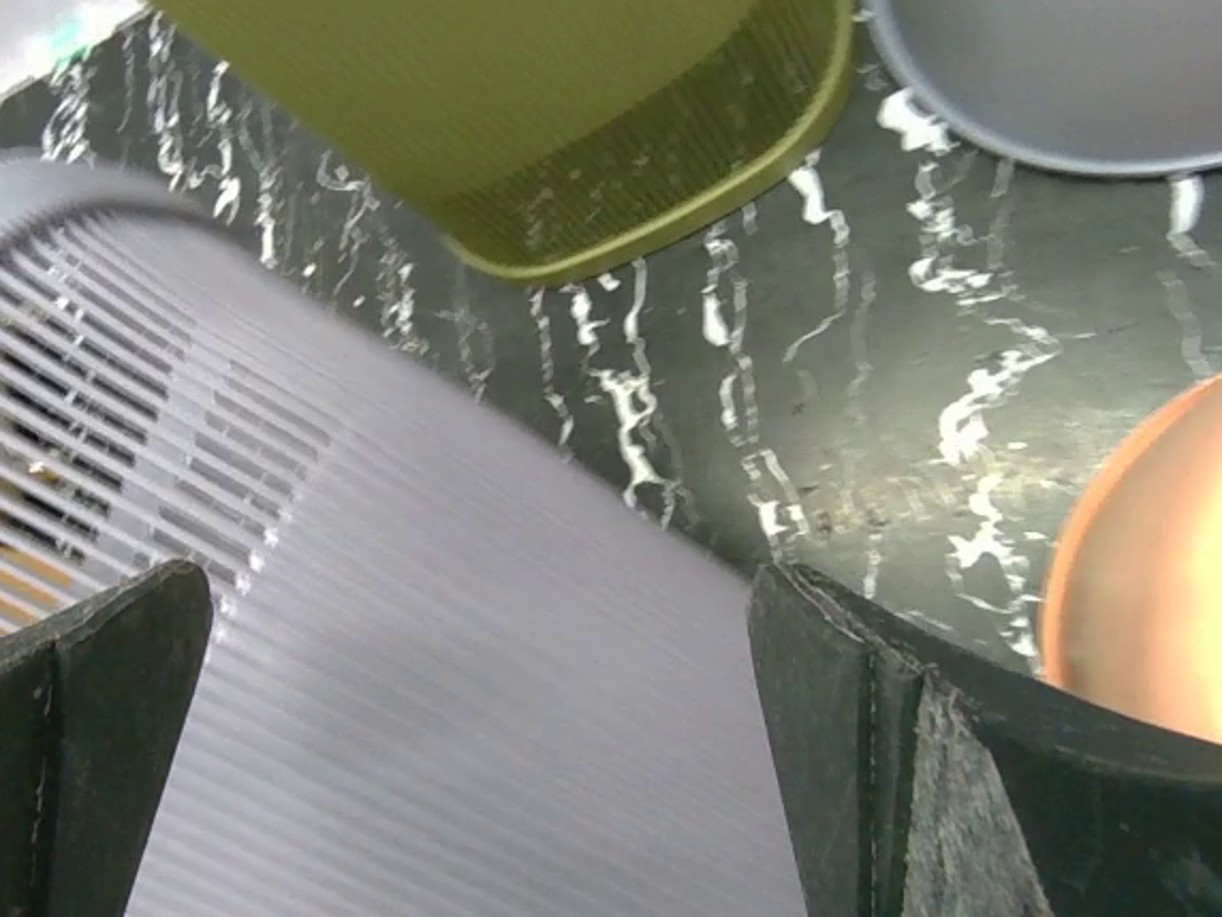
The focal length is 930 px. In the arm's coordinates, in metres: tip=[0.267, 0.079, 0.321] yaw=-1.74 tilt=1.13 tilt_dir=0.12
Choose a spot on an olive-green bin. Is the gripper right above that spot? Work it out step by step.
Olive-green bin: pixel (518, 80)
Spot straight below the gripper: (713, 600)
Offset right in the image: about -0.081 m
Offset up in the image: about 0.202 m
Image right, in the arm's axes = (cos(yaw), sin(yaw)) = (cos(-1.74), sin(-1.74)) = (-0.168, -0.986)
Image up, in the arm's axes = (-sin(yaw), cos(yaw)) = (0.986, -0.168)
Move = offset right * image right + offset up * image up = -0.081 * (-0.168, -0.986) + 0.202 * (0.986, -0.168) = (0.213, 0.046) m
New position = tip + move = (0.267, 0.079) + (0.213, 0.046) = (0.480, 0.125) m
Distance to move = sqrt(0.213^2 + 0.046^2) = 0.218 m
Lined up (within 0.02 m)? 0.218 >= 0.02, so no
